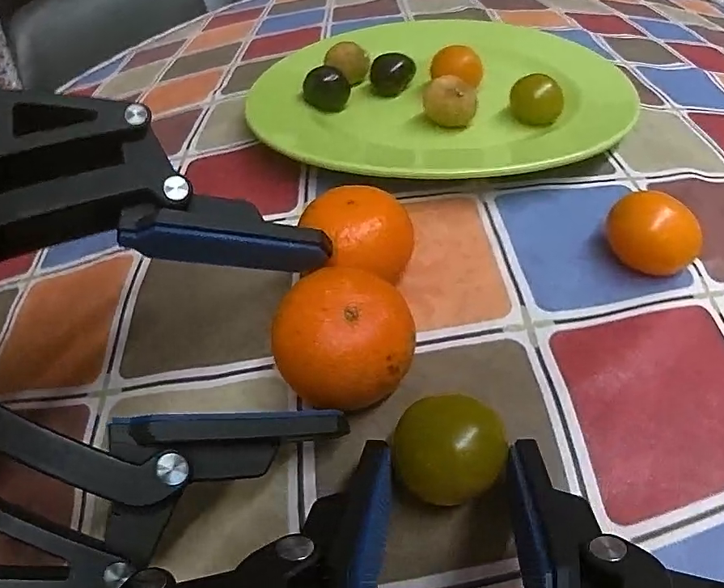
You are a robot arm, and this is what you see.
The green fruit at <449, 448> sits 10.8 cm from the camera.
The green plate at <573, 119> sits 22.7 cm from the camera.
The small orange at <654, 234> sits 15.1 cm from the camera.
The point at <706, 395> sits 12.8 cm from the camera.
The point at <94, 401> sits 16.0 cm from the camera.
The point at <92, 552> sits 8.3 cm from the camera.
